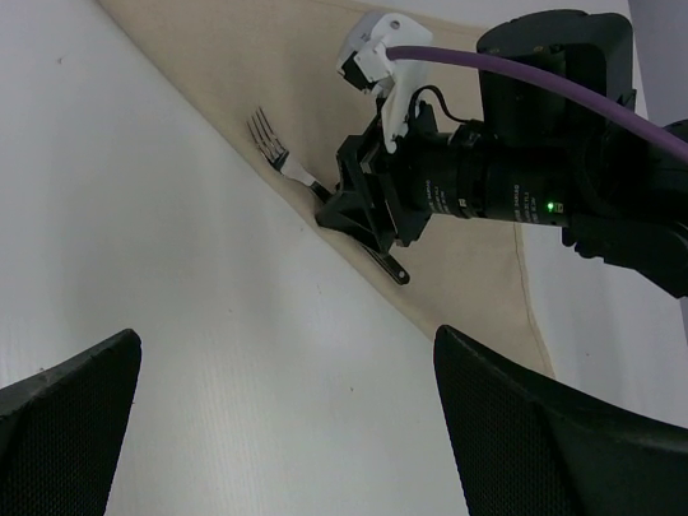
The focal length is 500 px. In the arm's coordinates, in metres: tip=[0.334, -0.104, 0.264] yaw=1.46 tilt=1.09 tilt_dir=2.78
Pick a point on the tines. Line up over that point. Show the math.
Tines: pixel (269, 138)
Where the gripper would land: (143, 342)
Gap right in the picture ~ 0.099 m
Gap up in the picture ~ 0.176 m
Picture right, in the arm's axes = (cos(yaw), sin(yaw)) = (cos(1.46), sin(1.46)) = (0.111, 0.994)
Picture up, in the arm's axes = (-sin(yaw), cos(yaw)) = (-0.994, 0.111)
Move = gap right * picture right + gap up * picture up = 0.099 * (0.111, 0.994) + 0.176 * (-0.994, 0.111) = (-0.164, 0.118) m
Target = tip + move = (0.334, -0.104) + (-0.164, 0.118) = (0.170, 0.014) m
Length of the move = sqrt((-0.164)**2 + 0.118**2) = 0.202 m
Lined up already (within 0.02 m)? 0.202 >= 0.02, so no
